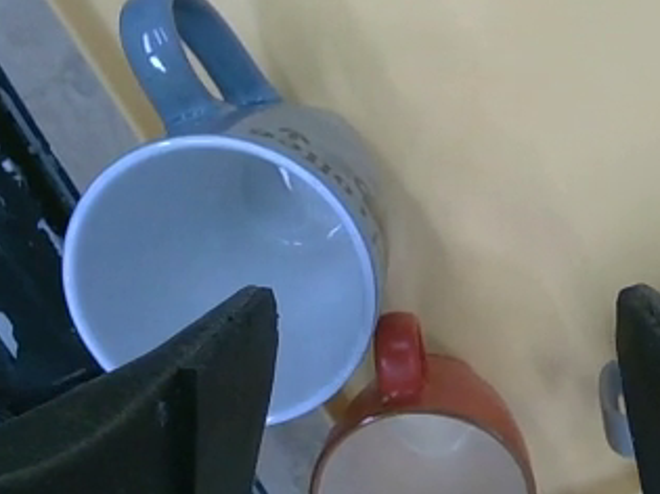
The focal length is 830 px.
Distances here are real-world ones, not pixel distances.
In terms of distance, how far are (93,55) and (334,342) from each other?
119mm

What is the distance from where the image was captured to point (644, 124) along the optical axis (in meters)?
0.239

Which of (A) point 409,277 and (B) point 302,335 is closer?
(B) point 302,335

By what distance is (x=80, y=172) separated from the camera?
0.281 metres

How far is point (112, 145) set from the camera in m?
0.276

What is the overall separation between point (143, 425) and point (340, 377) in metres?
0.100

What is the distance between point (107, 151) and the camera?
277 mm

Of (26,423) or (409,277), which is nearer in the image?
(26,423)

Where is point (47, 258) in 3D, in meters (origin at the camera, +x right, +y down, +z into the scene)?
(-0.094, 0.004, 0.293)

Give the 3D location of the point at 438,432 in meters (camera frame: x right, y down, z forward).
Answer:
(0.032, 0.053, 0.236)

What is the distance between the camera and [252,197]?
0.251m

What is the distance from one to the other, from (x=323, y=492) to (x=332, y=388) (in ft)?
0.208

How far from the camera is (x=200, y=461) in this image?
108 millimetres

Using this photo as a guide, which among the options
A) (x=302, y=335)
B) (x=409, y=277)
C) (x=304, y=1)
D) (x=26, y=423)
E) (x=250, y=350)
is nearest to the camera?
(x=26, y=423)

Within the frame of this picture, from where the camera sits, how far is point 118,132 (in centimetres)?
27.4

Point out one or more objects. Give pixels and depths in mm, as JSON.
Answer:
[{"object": "blue-grey cup", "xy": [218, 275], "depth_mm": 232}, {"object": "orange cup", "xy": [422, 490], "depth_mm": 241}]

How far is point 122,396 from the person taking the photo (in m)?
0.098

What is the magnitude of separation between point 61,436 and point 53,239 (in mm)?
215
